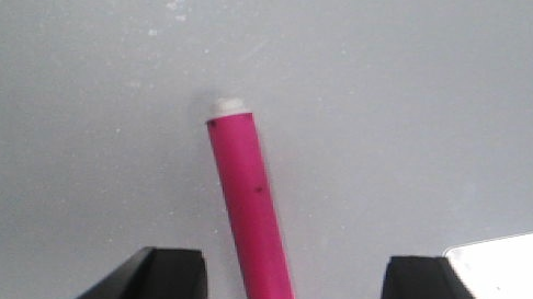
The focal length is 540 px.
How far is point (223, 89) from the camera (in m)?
0.182
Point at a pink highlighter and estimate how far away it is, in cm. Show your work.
Position in the image: (233, 128)
Edge pixels: (244, 282), (289, 272)
Size in pixels = √((289 − 244)² + (282 − 272)²) = 46 px
Real size ≈ 1.5 cm
Depth = focal length × real size ÷ size in pixels = 540 × 1.5 ÷ 46 = 17.6 cm
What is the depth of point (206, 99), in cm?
18.2
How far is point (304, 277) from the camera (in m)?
0.185
